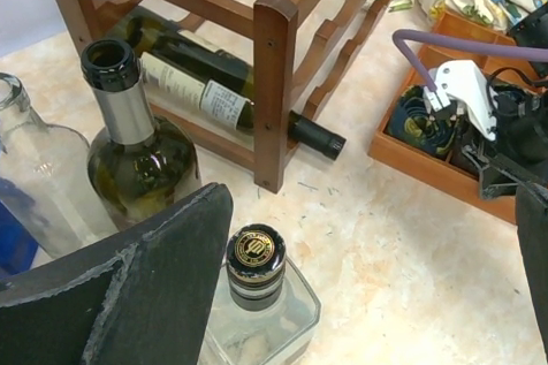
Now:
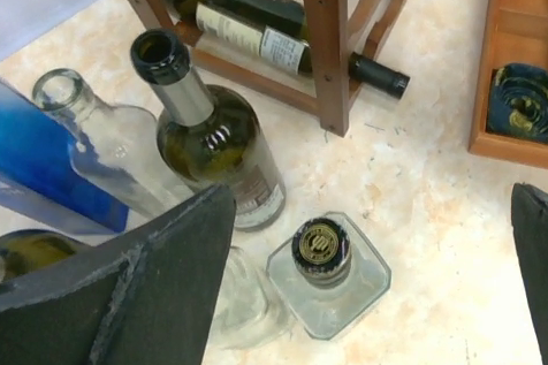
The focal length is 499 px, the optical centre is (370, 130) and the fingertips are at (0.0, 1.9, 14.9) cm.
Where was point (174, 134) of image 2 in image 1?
[108, 156]
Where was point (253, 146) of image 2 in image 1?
[187, 183]
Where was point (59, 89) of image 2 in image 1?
out of view
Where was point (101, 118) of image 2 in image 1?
[33, 131]
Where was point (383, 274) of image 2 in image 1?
[313, 313]
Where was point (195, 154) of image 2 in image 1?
[127, 179]
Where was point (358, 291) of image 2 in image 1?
[284, 330]
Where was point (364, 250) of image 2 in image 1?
[296, 285]
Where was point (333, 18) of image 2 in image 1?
[280, 62]
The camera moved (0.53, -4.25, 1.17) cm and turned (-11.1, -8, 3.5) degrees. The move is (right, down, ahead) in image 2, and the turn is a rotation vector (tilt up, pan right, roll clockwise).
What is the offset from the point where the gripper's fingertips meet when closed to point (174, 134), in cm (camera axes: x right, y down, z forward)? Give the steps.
In image 1: (108, 156)
Lens distortion: small
With the camera's turn undone = (108, 156) rotated by (11.1, 8, -3.5) degrees = (189, 73)
Shift in y = 73 − 134 = -61 px
Pixels from centre = 73 − 130 = -57 px
Depth = (focal length × move down − pixels from centre × move ahead) ÷ shift = (499 × (-4.25) − (-57) × 1.17) ÷ (-61) = (-2120.75 − (-66.69)) ÷ (-61) = -2054.06 ÷ (-61) = 33.7 cm
Right of the camera = (x − centre x) × depth ÷ focal length = (174 − 370) × 33.7 ÷ 499 = -13.2 cm
Down from the camera = (y − centre y) × depth ÷ focal length = (134 − 130) × 33.7 ÷ 499 = 0.3 cm
Offset = (right, down, depth) − fingertips = (-13.2, 0.3, 33.7) − (0.0, 1.9, 14.9) = (-13.2, -1.6, 18.8) cm
If I closed now, would that point be between the fingertips? no
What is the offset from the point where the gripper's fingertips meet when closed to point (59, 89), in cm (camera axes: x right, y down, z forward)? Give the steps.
In image 1: out of view, so can't triangulate
Depth by eye ≈ 29.4 cm
Right of the camera ≈ -18.6 cm
Down from the camera ≈ -2.5 cm
Offset = (right, down, depth) − fingertips = (-18.6, -2.5, 29.4) − (0.0, 1.9, 14.9) = (-18.6, -4.4, 14.5) cm
If I closed now, would that point be between the fingertips? no
